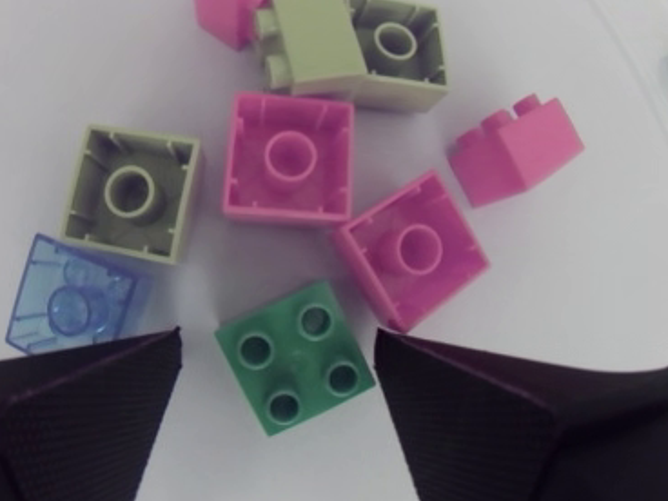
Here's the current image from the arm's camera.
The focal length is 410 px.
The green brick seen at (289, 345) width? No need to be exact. About 31 mm.
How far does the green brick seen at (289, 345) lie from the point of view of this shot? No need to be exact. Approximately 101 mm.
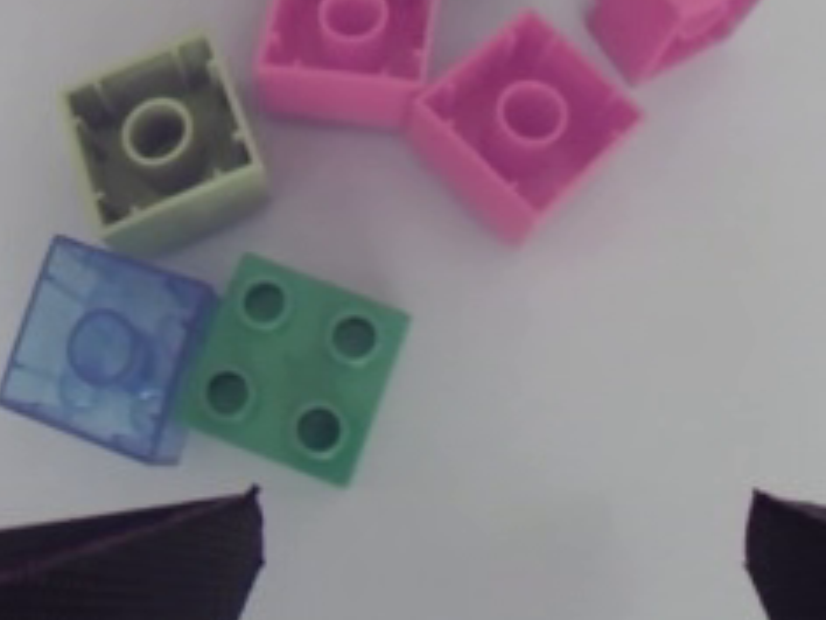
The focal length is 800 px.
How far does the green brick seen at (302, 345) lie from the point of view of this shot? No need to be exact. Approximately 129 mm.
